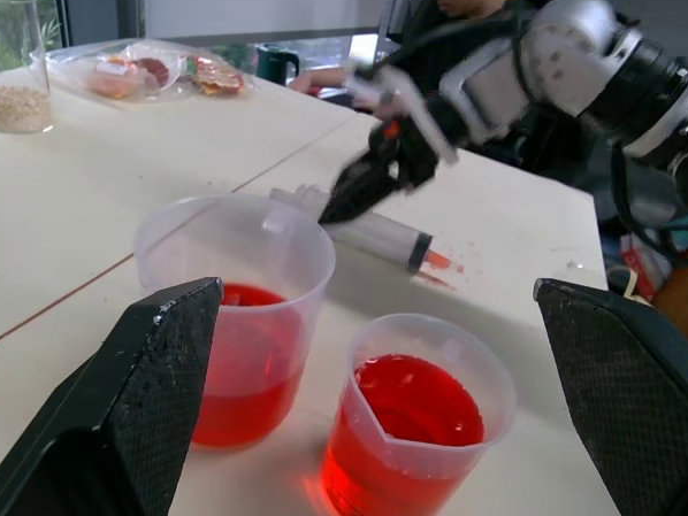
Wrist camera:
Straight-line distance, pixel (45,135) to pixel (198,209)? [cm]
33.2
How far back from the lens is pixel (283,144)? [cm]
57.0
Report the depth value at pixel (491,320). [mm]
375
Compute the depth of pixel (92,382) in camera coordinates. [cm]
6.1
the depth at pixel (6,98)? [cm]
43.1
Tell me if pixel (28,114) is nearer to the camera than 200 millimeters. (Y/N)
N
